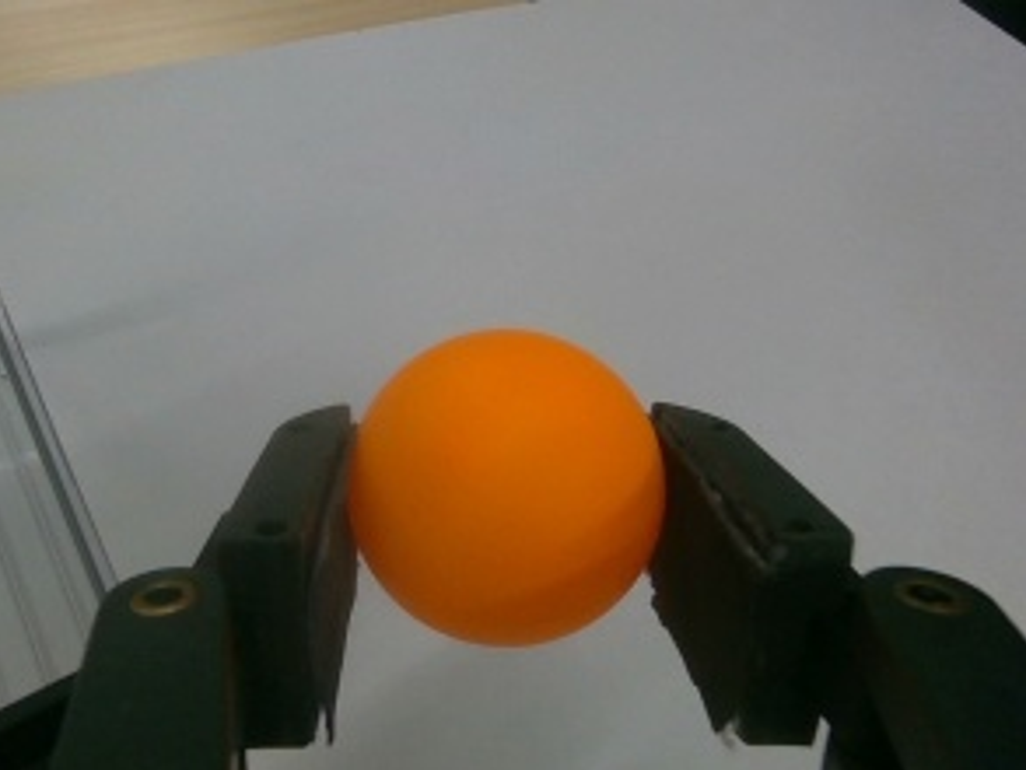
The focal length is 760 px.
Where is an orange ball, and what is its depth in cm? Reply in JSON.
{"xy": [505, 470], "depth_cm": 7.1}
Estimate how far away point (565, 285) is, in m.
0.27
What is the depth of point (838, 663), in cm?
6.8
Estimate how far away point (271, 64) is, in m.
0.30
